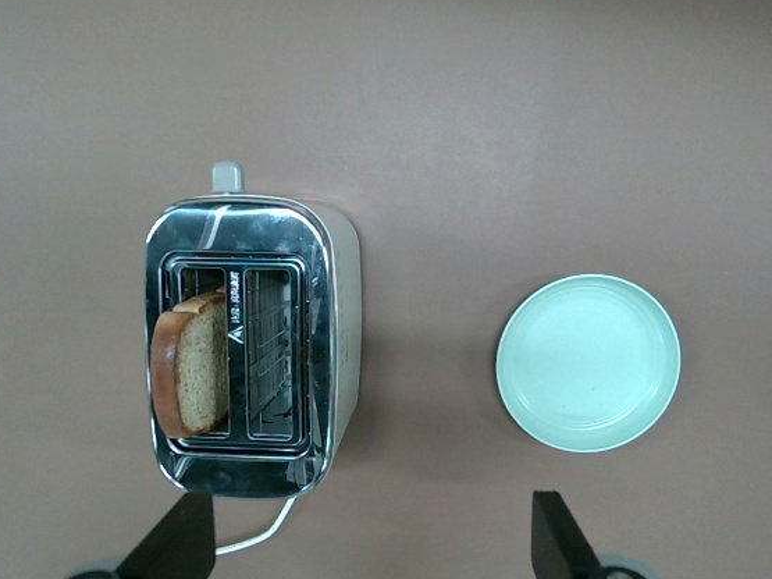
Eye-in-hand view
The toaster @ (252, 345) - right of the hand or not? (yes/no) no
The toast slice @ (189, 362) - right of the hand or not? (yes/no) no
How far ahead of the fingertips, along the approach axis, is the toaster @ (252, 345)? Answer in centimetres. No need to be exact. 28 cm
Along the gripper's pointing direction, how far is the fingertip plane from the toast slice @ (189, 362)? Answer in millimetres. 237 mm
